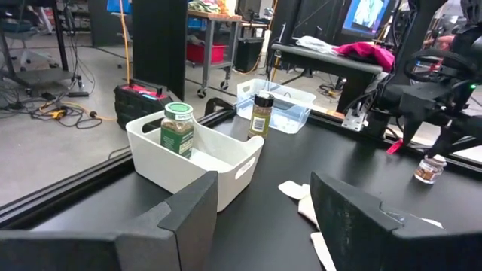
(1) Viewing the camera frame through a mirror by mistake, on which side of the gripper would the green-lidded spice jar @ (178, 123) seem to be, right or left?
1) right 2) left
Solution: 1)
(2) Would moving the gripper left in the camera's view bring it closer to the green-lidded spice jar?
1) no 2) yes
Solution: 2)
